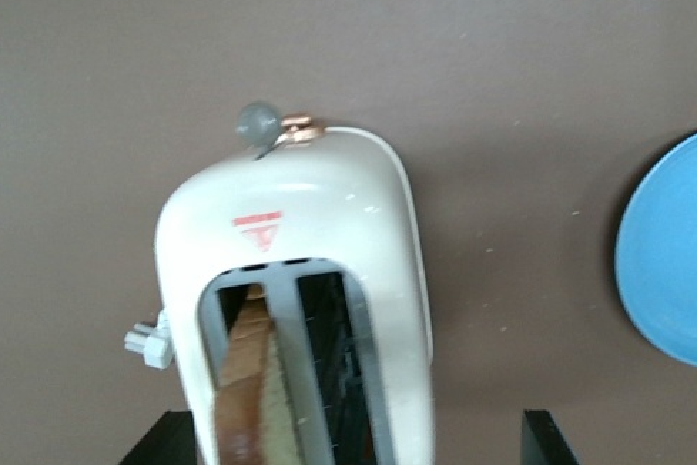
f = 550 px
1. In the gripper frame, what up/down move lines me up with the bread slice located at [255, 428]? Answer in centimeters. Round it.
4 cm down
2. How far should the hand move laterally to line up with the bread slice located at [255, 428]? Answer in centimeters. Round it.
5 cm to the left
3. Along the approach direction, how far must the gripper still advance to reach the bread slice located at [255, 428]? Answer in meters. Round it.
0.07 m
